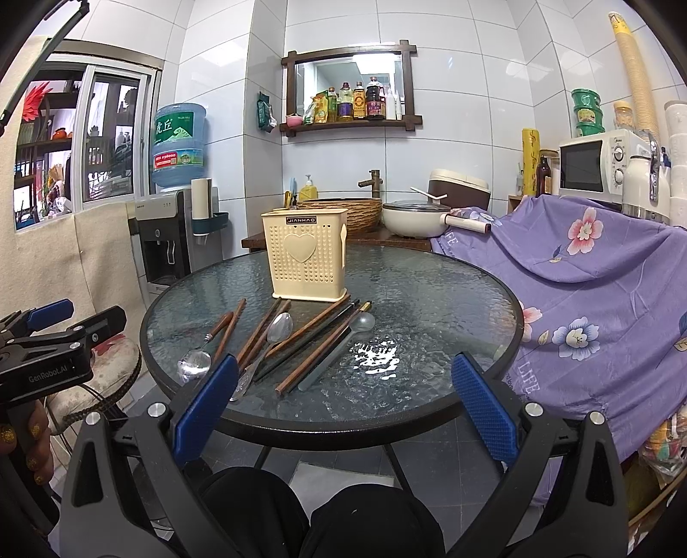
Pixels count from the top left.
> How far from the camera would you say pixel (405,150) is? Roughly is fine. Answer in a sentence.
The camera sees pixel (405,150) at a depth of 126 centimeters.
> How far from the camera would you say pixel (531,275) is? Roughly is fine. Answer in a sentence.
The camera sees pixel (531,275) at a depth of 66 centimeters.
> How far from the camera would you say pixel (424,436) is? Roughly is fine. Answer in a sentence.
The camera sees pixel (424,436) at a depth of 88 centimeters.
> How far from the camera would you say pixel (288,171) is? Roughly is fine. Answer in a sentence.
The camera sees pixel (288,171) at a depth of 143 centimeters.
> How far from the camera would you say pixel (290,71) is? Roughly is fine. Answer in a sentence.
The camera sees pixel (290,71) at a depth of 119 centimeters.
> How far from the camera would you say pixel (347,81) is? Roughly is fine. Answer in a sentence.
The camera sees pixel (347,81) at a depth of 119 centimeters.
